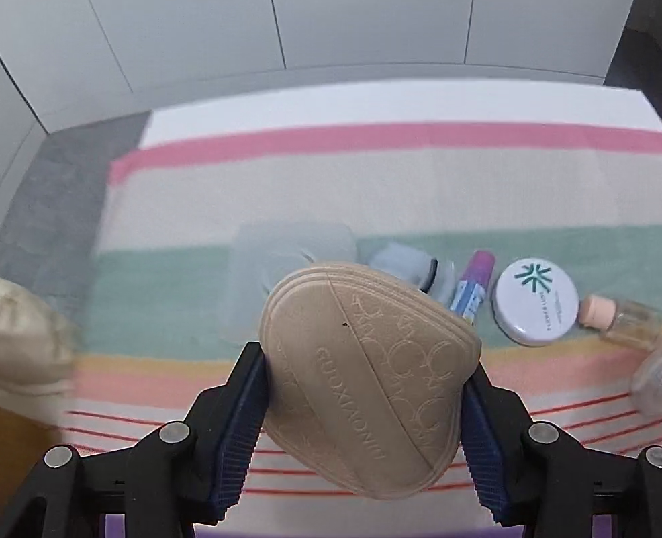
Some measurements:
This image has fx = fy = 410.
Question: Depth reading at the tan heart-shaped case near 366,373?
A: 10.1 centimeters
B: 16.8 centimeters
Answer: A

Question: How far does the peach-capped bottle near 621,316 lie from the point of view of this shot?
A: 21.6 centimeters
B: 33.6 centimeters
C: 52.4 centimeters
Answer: A

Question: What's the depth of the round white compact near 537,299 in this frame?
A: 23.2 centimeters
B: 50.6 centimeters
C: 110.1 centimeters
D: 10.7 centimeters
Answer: A

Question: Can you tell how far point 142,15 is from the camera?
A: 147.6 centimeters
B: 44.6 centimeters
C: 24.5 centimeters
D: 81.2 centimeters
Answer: D

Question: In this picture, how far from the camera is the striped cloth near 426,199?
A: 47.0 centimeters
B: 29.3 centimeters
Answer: B

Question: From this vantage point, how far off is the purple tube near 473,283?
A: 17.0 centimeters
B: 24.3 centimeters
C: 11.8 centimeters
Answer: B

